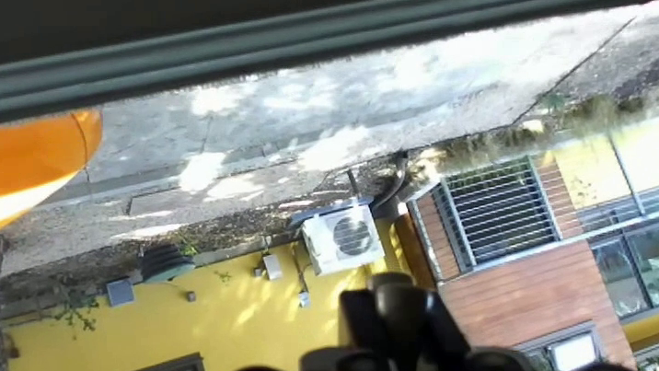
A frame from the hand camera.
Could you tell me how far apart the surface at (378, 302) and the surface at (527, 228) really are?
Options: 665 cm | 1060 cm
665 cm
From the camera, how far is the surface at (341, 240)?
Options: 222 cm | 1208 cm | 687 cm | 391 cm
687 cm
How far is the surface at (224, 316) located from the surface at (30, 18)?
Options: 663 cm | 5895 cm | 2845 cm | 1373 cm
663 cm
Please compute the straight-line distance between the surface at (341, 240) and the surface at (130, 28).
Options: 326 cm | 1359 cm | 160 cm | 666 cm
666 cm
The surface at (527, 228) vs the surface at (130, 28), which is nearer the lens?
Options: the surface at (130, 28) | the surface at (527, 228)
the surface at (130, 28)
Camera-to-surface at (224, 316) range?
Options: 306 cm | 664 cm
664 cm
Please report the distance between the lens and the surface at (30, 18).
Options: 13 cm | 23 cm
23 cm
